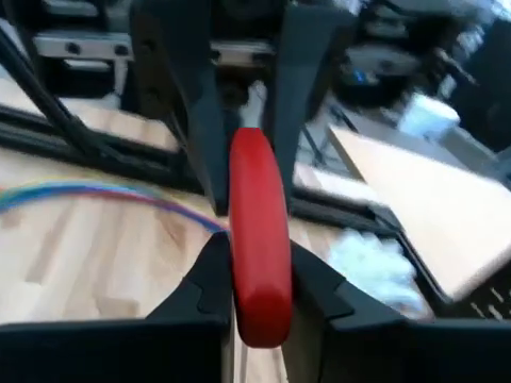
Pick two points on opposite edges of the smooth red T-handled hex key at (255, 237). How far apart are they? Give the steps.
Physical size ≈ 1.4 cm
Opposite edges: (231, 239), (288, 236)
Size in the image = sqrt((288 - 231)^2 + (239 - 236)^2) = 57 px
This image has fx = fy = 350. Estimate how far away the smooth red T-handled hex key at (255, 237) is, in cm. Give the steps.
Distance = focal length * physical size / size in the image = 350 * 1.4 / 57 = 8.6 cm
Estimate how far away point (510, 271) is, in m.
0.33
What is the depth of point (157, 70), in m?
0.15
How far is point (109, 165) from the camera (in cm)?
46.1
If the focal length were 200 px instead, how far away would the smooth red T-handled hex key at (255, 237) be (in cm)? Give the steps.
Distance = focal length * physical size / size in the image = 200 * 1.4 / 57 = 4.9 cm
